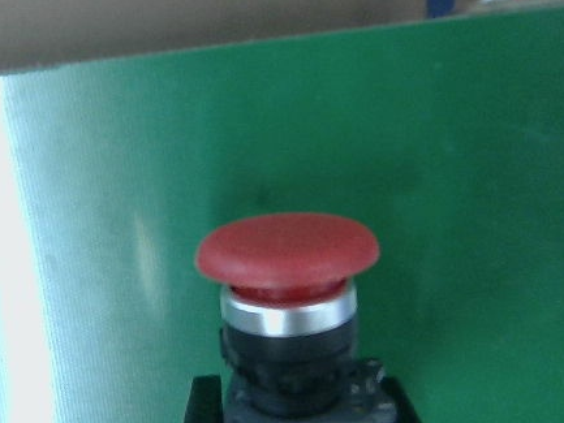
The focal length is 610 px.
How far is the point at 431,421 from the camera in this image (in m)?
0.198

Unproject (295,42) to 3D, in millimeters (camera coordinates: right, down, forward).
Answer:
(4, -48, 172)

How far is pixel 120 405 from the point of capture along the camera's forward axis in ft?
0.633

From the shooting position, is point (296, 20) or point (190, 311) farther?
point (296, 20)

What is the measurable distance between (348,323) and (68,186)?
3.65 inches

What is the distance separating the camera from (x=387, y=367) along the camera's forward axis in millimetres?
194

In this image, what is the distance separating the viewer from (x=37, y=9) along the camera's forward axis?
0.234 m

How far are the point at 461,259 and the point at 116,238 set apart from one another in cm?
10.5

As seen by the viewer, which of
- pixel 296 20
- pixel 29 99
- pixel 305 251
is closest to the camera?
pixel 305 251

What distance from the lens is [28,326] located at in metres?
0.186

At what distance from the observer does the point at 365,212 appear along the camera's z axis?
0.603 feet

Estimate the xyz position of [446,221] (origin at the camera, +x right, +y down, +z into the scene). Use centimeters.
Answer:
(4.9, 0.3, 18.5)

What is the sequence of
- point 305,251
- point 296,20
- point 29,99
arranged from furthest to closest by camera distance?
point 296,20 > point 29,99 > point 305,251

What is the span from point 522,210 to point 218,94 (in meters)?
0.097

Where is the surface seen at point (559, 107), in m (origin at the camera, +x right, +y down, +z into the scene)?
(0.080, -0.030, 0.179)

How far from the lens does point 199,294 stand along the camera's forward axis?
0.614 ft

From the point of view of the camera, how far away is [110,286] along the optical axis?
185 millimetres

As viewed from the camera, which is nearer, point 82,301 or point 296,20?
point 82,301

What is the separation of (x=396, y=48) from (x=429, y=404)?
0.111m

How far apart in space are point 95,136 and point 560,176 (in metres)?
0.138

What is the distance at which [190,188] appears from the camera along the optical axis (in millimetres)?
180

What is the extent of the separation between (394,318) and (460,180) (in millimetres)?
47
